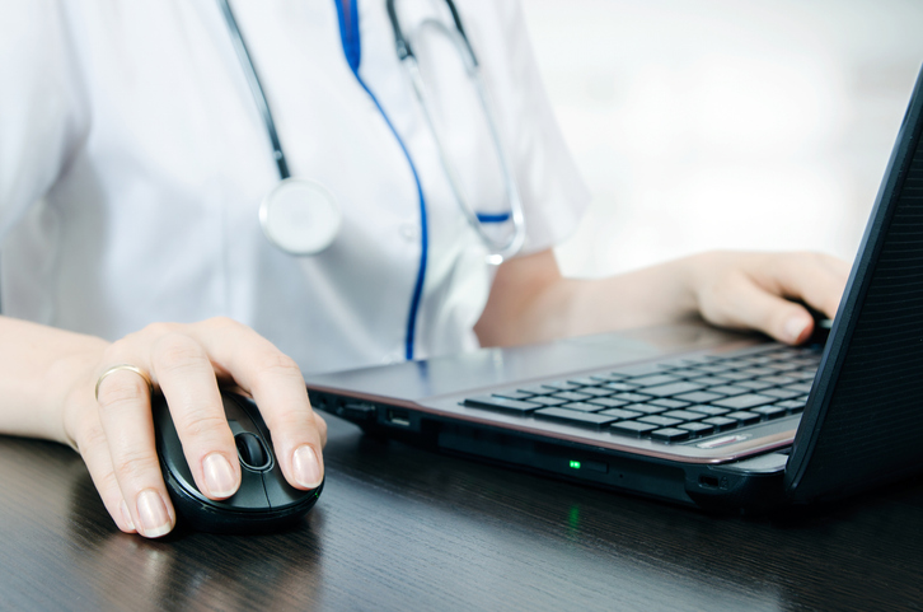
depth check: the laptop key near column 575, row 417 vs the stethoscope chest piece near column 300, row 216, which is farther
The stethoscope chest piece

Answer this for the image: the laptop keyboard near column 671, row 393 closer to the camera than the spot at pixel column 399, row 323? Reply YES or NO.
YES

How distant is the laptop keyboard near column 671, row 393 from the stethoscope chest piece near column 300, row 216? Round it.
31 centimeters

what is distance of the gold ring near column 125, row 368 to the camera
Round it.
45 centimeters

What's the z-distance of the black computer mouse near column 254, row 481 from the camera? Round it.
41 centimeters

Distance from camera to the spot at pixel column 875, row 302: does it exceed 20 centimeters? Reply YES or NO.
YES

